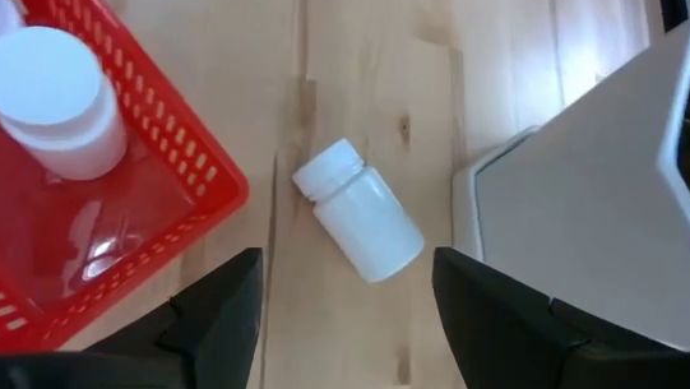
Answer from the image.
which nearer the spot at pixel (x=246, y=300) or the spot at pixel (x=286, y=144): The spot at pixel (x=246, y=300).
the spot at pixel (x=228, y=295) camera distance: 7.6 centimetres.
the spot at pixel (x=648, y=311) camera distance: 16.6 centimetres.
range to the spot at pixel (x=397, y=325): 24.1 centimetres.
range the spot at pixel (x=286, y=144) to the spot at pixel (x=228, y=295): 16.8 centimetres.
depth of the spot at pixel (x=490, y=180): 24.2 centimetres.
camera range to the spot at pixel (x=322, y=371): 21.9 centimetres.
